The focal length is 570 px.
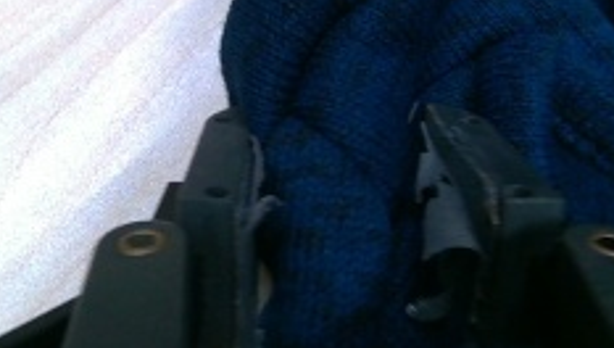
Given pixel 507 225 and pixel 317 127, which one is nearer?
pixel 507 225

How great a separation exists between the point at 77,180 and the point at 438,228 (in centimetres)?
7.2

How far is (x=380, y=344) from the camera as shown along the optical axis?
0.286 feet

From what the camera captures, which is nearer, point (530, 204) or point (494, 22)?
point (530, 204)

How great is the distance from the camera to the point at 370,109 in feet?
0.30

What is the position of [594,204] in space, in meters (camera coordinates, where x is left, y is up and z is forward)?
(-0.046, -0.005, 0.094)

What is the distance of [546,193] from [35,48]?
0.340 feet

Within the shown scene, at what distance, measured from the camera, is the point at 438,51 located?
0.10 m

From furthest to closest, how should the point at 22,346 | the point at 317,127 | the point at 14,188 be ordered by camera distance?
the point at 14,188 > the point at 317,127 > the point at 22,346

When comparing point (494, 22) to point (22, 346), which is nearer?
point (22, 346)

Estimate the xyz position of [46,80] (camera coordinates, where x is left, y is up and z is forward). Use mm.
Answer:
(55, 20, 117)

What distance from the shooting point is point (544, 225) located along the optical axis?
0.231ft

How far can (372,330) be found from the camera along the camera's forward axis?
0.284 ft

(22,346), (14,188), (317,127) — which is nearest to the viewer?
(22,346)

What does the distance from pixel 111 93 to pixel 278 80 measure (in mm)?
45

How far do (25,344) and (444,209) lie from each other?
2.23 inches

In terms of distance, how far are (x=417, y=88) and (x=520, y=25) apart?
0.02 metres

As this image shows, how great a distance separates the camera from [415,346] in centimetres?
8.8

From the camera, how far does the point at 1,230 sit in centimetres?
11.0

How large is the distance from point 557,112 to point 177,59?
0.08 metres

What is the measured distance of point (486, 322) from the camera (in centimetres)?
7.5

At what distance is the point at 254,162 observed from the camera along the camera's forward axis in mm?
87

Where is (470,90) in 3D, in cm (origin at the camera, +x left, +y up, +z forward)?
(-2.8, 1.4, 9.8)
